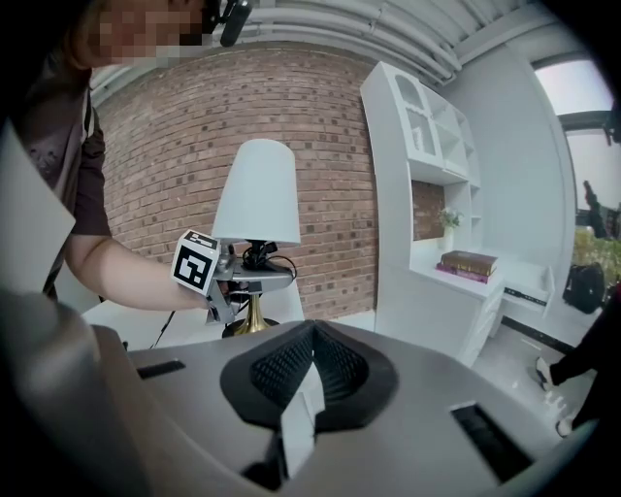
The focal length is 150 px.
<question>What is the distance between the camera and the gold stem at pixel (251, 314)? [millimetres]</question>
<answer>~245 millimetres</answer>
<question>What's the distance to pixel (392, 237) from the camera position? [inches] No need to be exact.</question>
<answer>~29 inches</answer>
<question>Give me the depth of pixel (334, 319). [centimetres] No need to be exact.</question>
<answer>~95 centimetres</answer>
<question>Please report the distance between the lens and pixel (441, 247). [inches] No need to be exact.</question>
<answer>~37 inches</answer>
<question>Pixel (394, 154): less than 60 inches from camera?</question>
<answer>yes</answer>
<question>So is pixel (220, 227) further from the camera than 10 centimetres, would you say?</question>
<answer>yes</answer>
